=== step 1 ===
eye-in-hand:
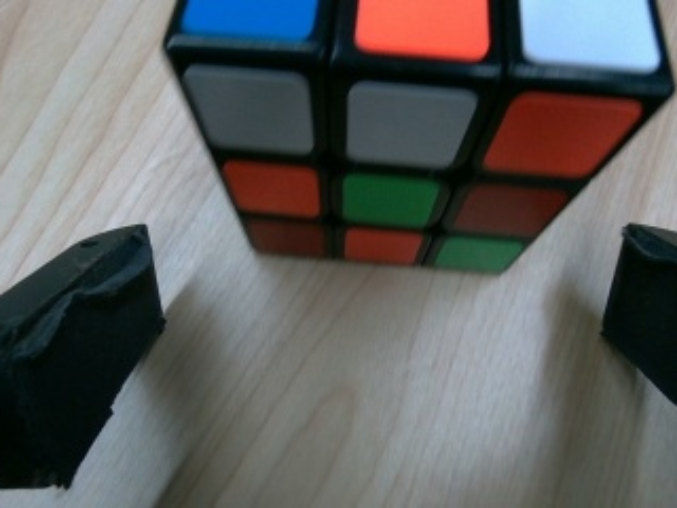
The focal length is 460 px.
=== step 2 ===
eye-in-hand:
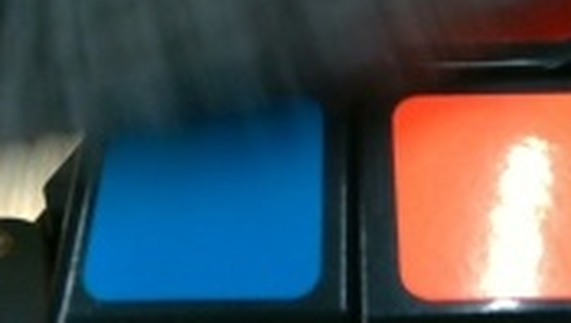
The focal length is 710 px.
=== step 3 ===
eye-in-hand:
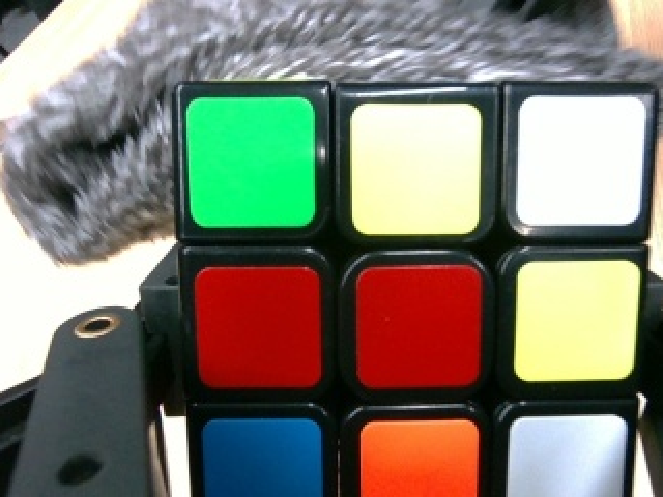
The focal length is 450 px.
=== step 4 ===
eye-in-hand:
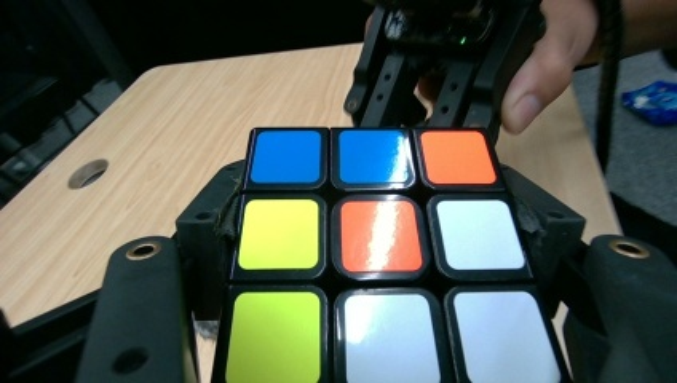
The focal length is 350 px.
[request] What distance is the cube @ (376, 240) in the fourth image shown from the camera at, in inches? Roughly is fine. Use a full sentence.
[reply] The cube @ (376, 240) in the fourth image shown lies at roughly 3 inches from the camera.
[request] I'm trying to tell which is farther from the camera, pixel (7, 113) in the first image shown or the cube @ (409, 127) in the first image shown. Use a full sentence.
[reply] Between pixel (7, 113) in the first image shown and the cube @ (409, 127) in the first image shown, the more distant from the lens is pixel (7, 113) in the first image shown.
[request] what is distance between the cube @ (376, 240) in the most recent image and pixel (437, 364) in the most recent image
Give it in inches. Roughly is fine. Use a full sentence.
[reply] Pixel (437, 364) in the most recent image lies at a distance from the cube @ (376, 240) in the most recent image of about 1 inch.
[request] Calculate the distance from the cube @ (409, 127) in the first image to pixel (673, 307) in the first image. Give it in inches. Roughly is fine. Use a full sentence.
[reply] The segment joining the cube @ (409, 127) in the first image and pixel (673, 307) in the first image has a length of 2 inches.
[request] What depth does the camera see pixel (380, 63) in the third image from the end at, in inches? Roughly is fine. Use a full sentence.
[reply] The range from the camera to pixel (380, 63) in the third image from the end is 3 inches.
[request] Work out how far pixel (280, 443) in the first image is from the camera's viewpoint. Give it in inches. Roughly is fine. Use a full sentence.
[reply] Seen from the camera, pixel (280, 443) in the first image lies at a depth of 3 inches.
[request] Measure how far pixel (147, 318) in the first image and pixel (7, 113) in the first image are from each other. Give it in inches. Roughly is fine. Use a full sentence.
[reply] Between pixel (147, 318) in the first image and pixel (7, 113) in the first image, the distance is 3 inches.
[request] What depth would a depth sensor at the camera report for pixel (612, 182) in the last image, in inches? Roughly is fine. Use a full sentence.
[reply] Measured from the camera, pixel (612, 182) in the last image is 40 inches away.
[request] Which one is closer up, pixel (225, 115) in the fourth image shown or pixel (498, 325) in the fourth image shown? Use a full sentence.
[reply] Measured from the camera, the closer of pixel (225, 115) in the fourth image shown and pixel (498, 325) in the fourth image shown is pixel (498, 325) in the fourth image shown.
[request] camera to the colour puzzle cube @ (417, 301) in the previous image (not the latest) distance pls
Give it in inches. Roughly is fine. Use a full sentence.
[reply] From the lens, the colour puzzle cube @ (417, 301) in the previous image (not the latest) is about 3 inches away.
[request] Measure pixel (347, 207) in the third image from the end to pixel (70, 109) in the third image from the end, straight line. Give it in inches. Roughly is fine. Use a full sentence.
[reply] A string stretched from pixel (347, 207) in the third image from the end to pixel (70, 109) in the third image from the end would measure 1 inch.
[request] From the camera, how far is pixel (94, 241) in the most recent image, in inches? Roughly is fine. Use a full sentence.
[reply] The camera is separated from pixel (94, 241) in the most recent image by 13 inches.
